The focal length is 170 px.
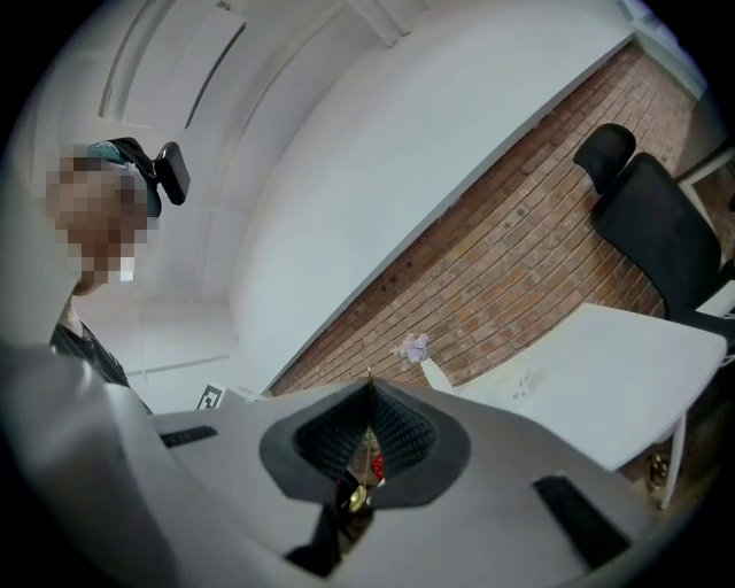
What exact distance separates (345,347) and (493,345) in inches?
34.93

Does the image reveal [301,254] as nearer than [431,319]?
No

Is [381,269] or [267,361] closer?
[381,269]

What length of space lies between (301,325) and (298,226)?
734 millimetres

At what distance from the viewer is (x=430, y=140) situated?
2.026ft

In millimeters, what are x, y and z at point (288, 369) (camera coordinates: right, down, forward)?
(-861, 801, 1668)

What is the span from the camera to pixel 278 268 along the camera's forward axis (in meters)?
1.382

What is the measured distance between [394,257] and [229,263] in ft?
8.431

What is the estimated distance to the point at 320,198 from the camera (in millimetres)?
1036

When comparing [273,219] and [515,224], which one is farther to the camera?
[273,219]

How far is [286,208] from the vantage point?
130.0cm

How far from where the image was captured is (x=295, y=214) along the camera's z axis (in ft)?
3.974

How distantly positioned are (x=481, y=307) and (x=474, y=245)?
0.275 metres

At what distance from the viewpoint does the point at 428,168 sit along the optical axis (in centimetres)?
63.7

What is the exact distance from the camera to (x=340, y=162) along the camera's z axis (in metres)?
0.933

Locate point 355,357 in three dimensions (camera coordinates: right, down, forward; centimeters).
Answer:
(-9.5, 42.4, 111.3)

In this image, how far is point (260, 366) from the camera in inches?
72.22

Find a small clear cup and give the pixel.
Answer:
(523, 385)
